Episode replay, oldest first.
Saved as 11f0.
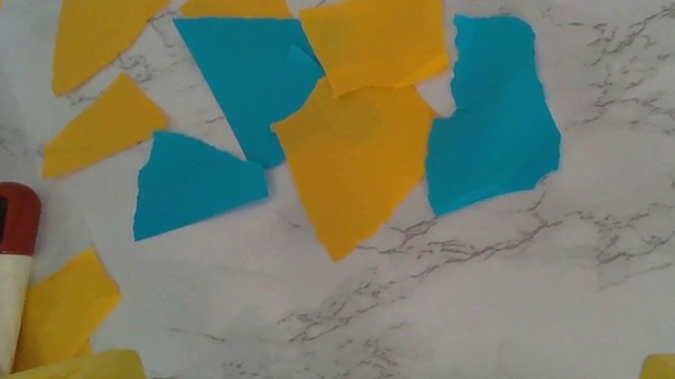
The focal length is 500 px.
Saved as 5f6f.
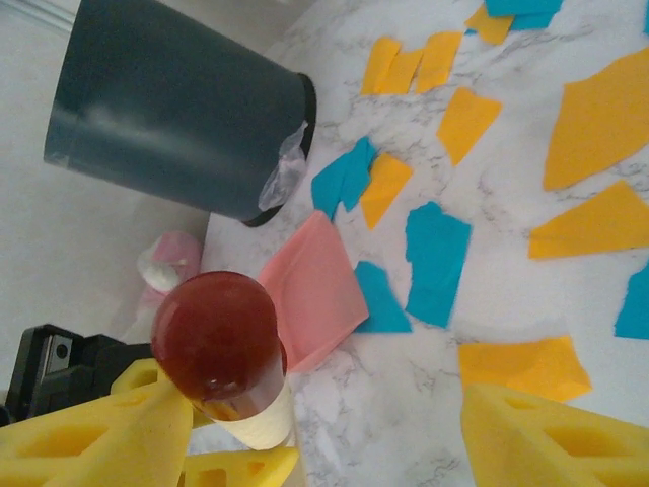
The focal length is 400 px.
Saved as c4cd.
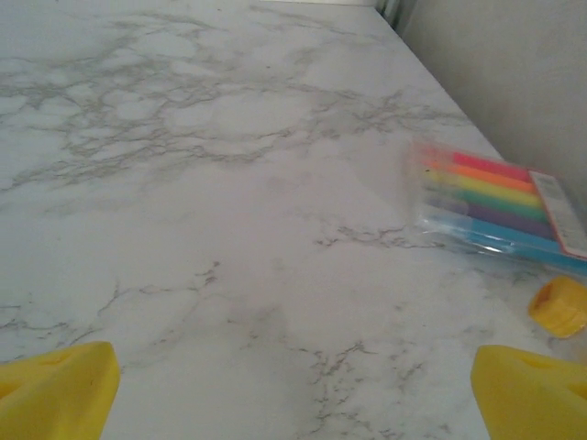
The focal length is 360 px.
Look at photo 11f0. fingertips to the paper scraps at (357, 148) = 11.4 cm.
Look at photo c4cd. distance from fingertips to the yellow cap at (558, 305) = 17.4 cm.
